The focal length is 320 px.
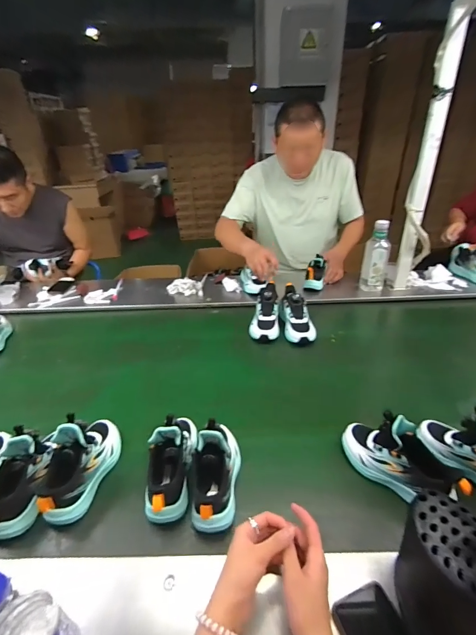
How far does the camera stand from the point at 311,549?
1.369 ft

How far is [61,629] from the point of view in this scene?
0.322 m

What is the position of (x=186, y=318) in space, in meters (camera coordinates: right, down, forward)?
(-0.176, 0.003, 1.103)

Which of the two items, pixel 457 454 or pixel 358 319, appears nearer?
pixel 457 454

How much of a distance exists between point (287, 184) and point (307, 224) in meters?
0.196

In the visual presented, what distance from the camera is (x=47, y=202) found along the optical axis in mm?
1543

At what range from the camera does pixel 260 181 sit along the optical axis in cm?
137.4

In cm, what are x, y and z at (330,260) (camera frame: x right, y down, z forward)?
(36.9, -22.9, 128.2)

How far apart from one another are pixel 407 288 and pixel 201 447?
1.067 meters

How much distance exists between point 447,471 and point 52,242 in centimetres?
183.5

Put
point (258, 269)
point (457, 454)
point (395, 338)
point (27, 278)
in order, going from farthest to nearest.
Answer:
point (27, 278)
point (395, 338)
point (258, 269)
point (457, 454)

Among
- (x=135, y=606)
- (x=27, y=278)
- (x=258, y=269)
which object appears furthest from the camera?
(x=27, y=278)

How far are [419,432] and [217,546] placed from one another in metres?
0.447

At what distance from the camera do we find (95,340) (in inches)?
40.46

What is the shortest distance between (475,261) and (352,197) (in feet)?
1.844

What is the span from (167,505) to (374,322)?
997 mm

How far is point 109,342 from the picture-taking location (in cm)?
103.7

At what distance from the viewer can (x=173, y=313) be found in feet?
3.607

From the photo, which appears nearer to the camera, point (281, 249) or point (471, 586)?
point (471, 586)

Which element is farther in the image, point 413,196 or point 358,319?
point 358,319

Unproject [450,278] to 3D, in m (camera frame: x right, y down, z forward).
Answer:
(0.837, -0.152, 1.260)

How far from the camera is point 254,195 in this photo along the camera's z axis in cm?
139.1

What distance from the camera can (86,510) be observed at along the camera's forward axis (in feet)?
1.803
